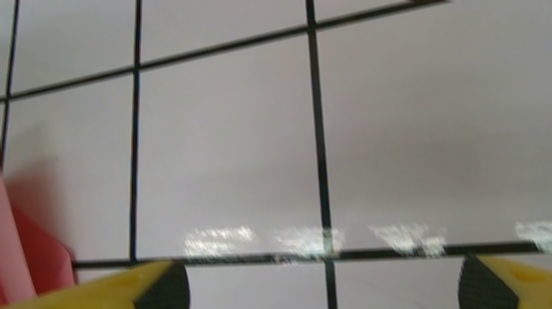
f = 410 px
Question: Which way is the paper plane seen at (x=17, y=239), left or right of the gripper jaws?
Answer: Left

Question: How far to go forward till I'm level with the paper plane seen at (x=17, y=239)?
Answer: Approx. 9.7 cm

